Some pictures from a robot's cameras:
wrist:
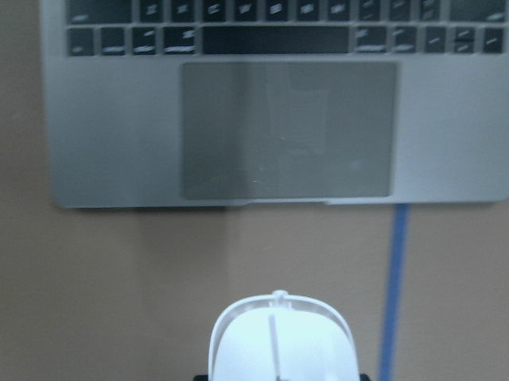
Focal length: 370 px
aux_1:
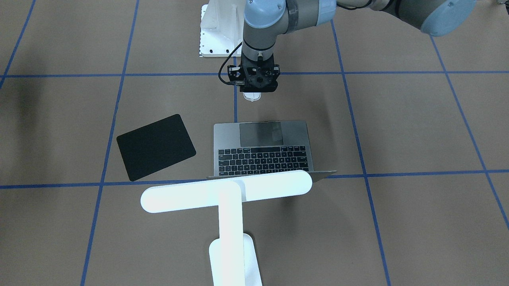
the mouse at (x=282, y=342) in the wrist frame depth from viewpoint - 0.136 metres
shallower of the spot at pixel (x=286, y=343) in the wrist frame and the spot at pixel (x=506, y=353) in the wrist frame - the spot at pixel (x=286, y=343) in the wrist frame
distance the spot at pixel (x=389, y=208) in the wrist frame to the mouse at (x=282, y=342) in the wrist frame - 0.150 metres
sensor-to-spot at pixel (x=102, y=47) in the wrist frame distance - 0.232 metres
